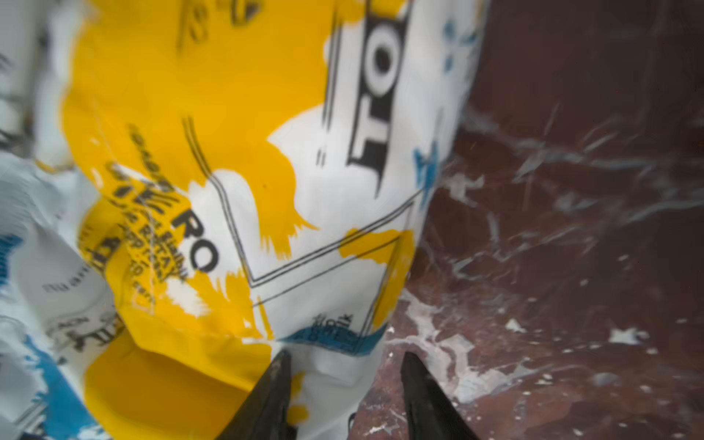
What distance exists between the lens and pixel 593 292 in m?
0.117

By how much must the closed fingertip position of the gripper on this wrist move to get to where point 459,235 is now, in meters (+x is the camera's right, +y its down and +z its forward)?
(0.057, -0.044, 0.025)

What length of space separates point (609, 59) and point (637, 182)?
50 mm

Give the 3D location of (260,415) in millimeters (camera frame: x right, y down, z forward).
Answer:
(-22, 48, 65)

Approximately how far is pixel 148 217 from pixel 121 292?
0.040 meters

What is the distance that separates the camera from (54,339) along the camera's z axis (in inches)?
3.76

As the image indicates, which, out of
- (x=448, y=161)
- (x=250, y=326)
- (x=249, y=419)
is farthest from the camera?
(x=448, y=161)

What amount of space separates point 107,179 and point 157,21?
0.047m

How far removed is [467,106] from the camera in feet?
0.359

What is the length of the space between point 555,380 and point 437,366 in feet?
0.194

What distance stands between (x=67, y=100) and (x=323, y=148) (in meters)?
0.074

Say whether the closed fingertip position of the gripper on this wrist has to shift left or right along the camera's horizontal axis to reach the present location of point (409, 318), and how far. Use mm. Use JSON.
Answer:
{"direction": "right", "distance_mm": 36}

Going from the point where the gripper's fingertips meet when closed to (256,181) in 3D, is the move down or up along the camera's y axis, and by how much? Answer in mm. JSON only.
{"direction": "up", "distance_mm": 61}

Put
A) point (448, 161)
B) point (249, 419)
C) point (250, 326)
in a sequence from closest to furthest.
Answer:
point (249, 419) → point (250, 326) → point (448, 161)

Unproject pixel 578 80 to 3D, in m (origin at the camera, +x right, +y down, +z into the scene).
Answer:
(0.098, -0.055, 0.103)

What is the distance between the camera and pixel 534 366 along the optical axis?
5.00 inches

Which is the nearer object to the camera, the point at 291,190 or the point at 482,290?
the point at 291,190

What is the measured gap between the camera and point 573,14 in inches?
3.89

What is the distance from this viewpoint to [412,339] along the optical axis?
0.132 metres

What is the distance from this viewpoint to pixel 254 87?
6.2cm

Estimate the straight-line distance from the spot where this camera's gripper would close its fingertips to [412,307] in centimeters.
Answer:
5.1

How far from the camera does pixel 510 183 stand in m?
0.113

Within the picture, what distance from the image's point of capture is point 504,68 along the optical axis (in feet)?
0.345

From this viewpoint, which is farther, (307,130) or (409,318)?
(409,318)

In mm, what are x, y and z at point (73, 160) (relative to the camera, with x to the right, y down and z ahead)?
(-86, -18, 79)

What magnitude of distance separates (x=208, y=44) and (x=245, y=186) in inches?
1.34
